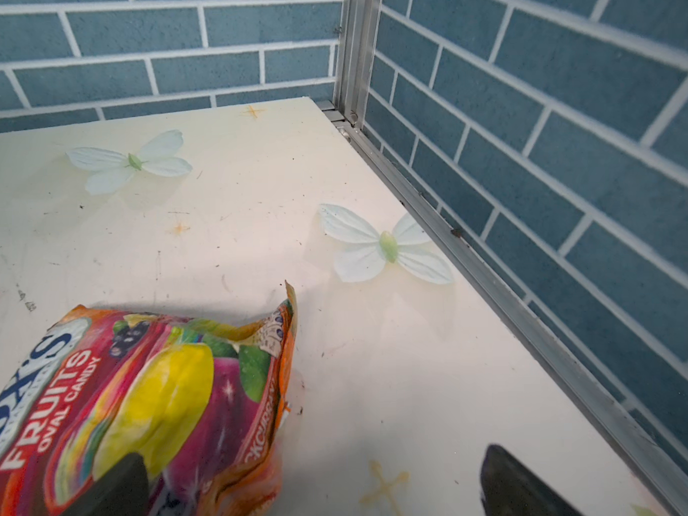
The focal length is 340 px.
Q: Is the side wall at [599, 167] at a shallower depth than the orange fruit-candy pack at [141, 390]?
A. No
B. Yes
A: A.
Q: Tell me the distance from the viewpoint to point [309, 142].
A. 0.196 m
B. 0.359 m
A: B.
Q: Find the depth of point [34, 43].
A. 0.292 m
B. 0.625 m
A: A.
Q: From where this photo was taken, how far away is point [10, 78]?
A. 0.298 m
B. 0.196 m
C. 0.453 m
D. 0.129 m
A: A.
